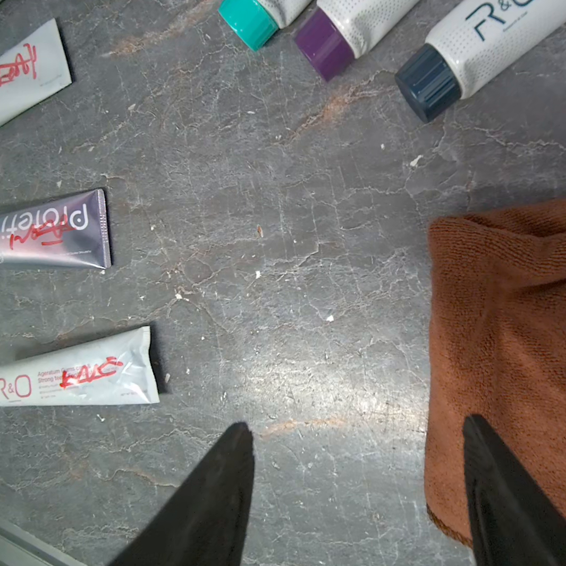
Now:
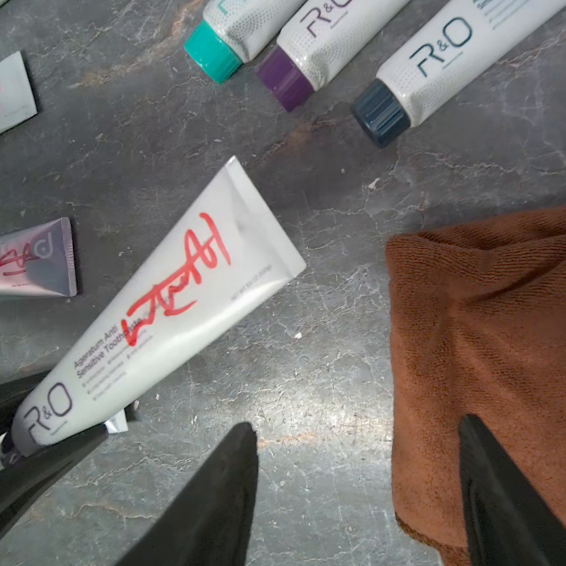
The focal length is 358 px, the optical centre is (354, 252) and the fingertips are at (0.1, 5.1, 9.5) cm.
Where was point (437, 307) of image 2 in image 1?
[484, 297]
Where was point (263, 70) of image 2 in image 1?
[300, 36]
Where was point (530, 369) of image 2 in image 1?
out of view
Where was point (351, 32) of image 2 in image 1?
out of view
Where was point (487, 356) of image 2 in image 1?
[538, 352]
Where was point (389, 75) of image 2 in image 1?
[441, 39]
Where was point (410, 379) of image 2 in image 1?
[451, 372]
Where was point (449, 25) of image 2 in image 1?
out of view
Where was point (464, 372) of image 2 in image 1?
[511, 368]
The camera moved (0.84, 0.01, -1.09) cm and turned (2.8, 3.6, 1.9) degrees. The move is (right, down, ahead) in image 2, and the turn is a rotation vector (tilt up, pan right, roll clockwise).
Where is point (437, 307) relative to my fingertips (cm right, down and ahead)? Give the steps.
Same point in image 1: (484, 297)
Lens distortion: small
With the camera's turn undone = (484, 297) rotated by (-2.8, -3.6, -1.9) degrees = (462, 310)
Shift in x = 462 - 437 = 25 px
Pixels from centre = 462 - 354 = 108 px
Depth = (focal length * move right - pixels from centre * move ahead) / shift = (358 * 0.84 - 108 * (-1.09)) / 25 = (300.72 - (-117.72)) / 25 = 418.44 / 25 = 16.7 cm
Right of the camera: about 3.9 cm
Down from the camera: about 2.4 cm
From the fingertips = (right, down, depth) - fingertips = (3.9, 2.4, 16.7) - (0.1, 5.1, 9.5) = (3.8, -2.7, 7.2) cm
Between the fingers? no
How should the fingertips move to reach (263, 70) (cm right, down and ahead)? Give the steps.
Same point in image 1: (300, 36)
Lens distortion: small, but non-square pixels can throw off triangulation
Depth by eye: about 18.9 cm
Right of the camera: about -4.8 cm
Down from the camera: about -9.0 cm
From the fingertips = (right, down, depth) - fingertips = (-4.8, -9.0, 18.9) - (0.1, 5.1, 9.5) = (-4.9, -14.1, 9.4) cm
Between the fingers? no
